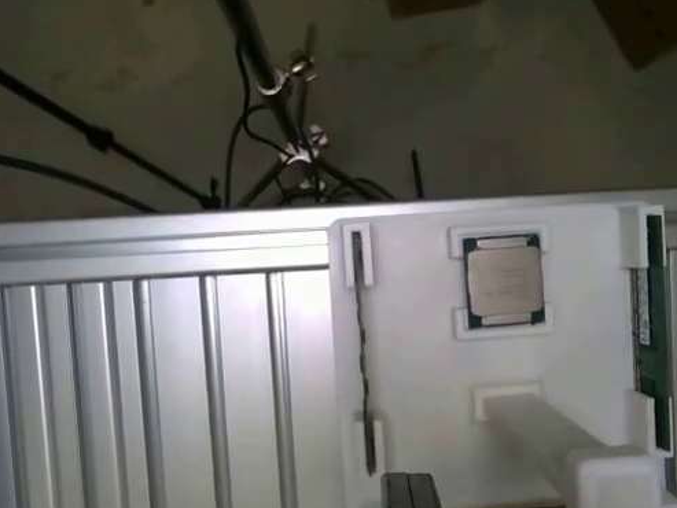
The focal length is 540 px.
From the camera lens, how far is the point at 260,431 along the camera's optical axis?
323 mm

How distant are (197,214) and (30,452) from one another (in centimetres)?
17.3

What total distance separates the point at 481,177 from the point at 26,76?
99.1 centimetres

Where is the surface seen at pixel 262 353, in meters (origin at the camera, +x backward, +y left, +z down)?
(-0.325, 0.045, 0.060)

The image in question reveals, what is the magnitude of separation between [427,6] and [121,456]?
1.122 metres

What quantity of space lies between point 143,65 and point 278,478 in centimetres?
109.3

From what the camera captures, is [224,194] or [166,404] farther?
[224,194]

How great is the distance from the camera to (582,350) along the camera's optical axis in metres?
0.312

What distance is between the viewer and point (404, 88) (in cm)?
118.5

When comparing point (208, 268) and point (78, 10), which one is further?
point (78, 10)

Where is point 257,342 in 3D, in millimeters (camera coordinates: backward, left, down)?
(-325, 48, 53)

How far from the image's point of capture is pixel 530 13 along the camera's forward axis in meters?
1.200

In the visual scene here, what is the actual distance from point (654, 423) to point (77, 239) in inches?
13.78

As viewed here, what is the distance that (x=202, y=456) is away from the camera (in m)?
0.323

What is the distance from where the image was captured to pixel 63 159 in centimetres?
118.5

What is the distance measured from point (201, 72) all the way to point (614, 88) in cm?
90.4

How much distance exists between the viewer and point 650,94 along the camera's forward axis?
1.181 m

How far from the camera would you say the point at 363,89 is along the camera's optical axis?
46.71 inches

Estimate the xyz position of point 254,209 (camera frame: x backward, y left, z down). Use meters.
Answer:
(-0.328, 0.049, -0.026)

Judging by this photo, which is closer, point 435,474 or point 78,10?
point 435,474

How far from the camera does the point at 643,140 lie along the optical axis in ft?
3.842
